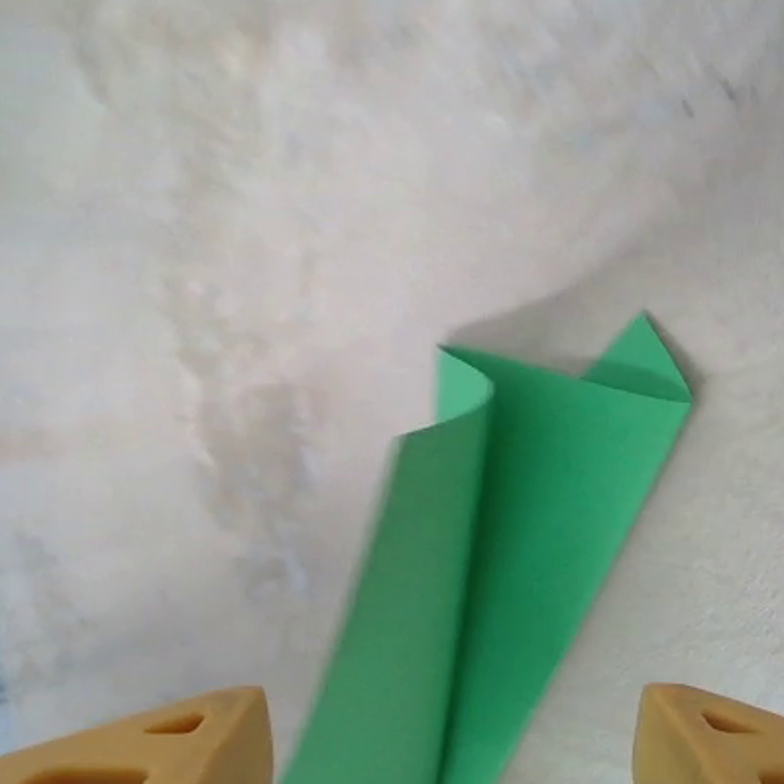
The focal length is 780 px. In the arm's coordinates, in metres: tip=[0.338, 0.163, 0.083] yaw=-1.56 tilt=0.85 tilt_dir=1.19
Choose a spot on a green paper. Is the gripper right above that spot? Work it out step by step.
Green paper: pixel (513, 500)
Where the gripper would land: (750, 574)
Gap right in the picture ≈ -0.058 m
Gap up in the picture ≈ 0.004 m
Picture right, in the arm's axes = (cos(yaw), sin(yaw)) = (cos(-1.56), sin(-1.56)) = (0.011, -1.000)
Picture up, in the arm's axes = (-sin(yaw), cos(yaw)) = (1.000, 0.011)
Move = gap right * picture right + gap up * picture up = -0.058 * (0.011, -1.000) + 0.004 * (1.000, 0.011) = (0.003, 0.058) m
New position = tip + move = (0.338, 0.163) + (0.003, 0.058) = (0.341, 0.221) m
Distance to move = sqrt(0.003^2 + 0.058^2) = 0.058 m
Lined up (within 0.02 m)? 0.058 >= 0.02, so no
